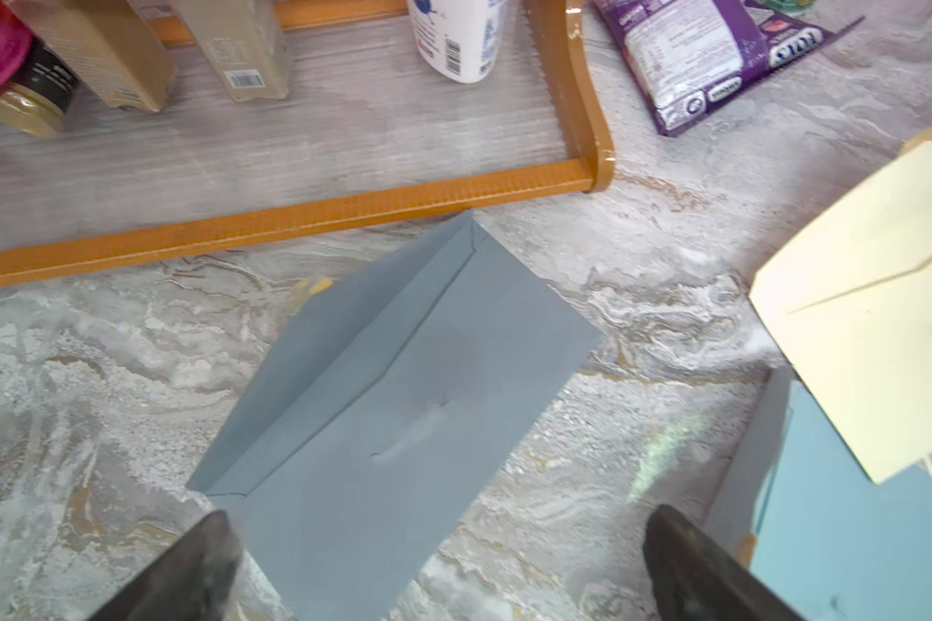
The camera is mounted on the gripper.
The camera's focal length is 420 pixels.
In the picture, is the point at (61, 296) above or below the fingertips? In the picture, the point at (61, 296) is above the fingertips.
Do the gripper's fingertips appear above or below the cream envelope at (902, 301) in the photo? The gripper's fingertips appear below the cream envelope at (902, 301) in the photo.
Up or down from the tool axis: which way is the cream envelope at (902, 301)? To aim directly at the cream envelope at (902, 301), the end effector must shift, in its own frame, down.
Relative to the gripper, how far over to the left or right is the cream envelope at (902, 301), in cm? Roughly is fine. Seen from the wrist camera, the cream envelope at (902, 301) is offset from the fingertips by 29 cm right.
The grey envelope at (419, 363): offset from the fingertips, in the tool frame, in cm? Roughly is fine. The fingertips will meet the grey envelope at (419, 363) after a gripper-frame move of 1 cm left, 7 cm down and 15 cm forward.
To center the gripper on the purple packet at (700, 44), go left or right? To center on the purple packet at (700, 44), the arm must translate right.
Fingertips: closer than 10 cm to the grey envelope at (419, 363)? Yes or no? No.
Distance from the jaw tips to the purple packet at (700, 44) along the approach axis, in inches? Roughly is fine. Along the gripper's pointing direction, the purple packet at (700, 44) lies ahead of the fingertips by 11 in.
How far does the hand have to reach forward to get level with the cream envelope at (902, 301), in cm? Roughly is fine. Along the tool axis, the cream envelope at (902, 301) sits beyond the tool tip by 17 cm.
